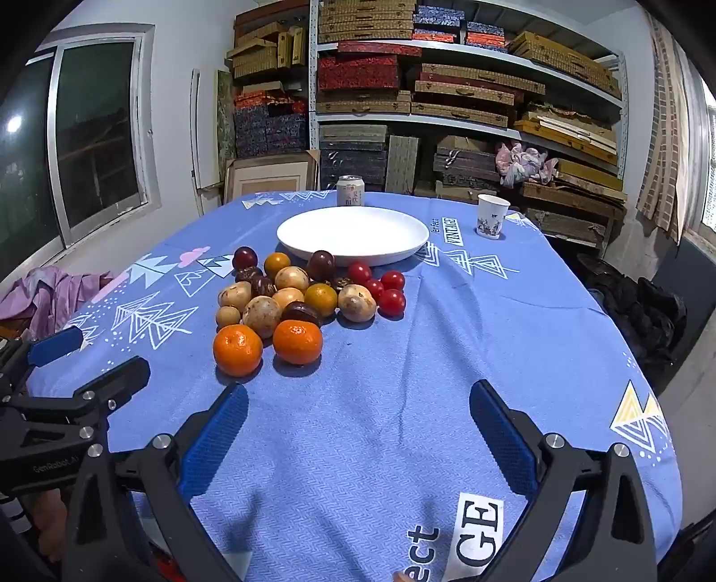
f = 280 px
| the can near 350,190 camera distance (centimetres) | 58.8 |
| farther from lens, the spot at pixel 197,500 or the spot at pixel 486,179 | spot at pixel 486,179 |
| distance camera to the spot at pixel 404,465 (centimetres) | 16.7 |
